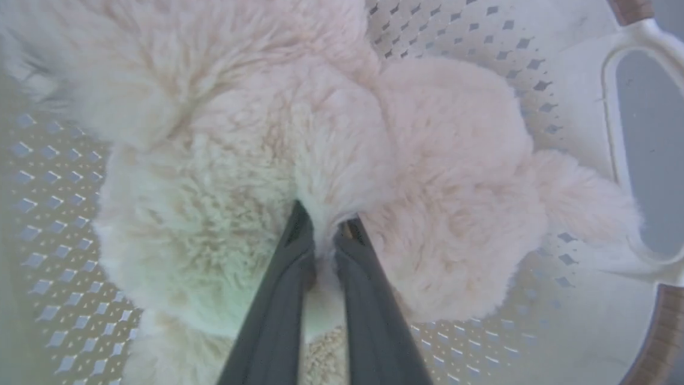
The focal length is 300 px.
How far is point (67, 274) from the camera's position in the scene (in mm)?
144

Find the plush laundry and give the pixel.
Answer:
[224, 154]

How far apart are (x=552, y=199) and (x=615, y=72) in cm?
6.5

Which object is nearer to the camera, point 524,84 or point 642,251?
point 642,251

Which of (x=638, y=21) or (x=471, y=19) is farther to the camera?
(x=471, y=19)

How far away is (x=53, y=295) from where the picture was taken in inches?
5.28

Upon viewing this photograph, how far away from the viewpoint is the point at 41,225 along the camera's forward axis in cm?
13.4

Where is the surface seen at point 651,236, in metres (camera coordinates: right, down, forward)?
(0.142, 0.020, 0.131)

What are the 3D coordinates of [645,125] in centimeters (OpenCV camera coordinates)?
(13.6, -3.0, 12.7)

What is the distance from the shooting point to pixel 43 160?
0.135 metres

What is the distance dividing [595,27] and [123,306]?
11.69 inches

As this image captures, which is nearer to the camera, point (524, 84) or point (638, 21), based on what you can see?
point (638, 21)

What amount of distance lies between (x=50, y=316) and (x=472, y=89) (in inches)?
8.91

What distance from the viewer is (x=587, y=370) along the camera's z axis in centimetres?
13.9

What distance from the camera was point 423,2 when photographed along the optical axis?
0.154 m

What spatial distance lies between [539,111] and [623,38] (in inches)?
1.97

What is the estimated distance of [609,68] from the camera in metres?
0.132

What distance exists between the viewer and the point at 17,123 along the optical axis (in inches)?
4.74
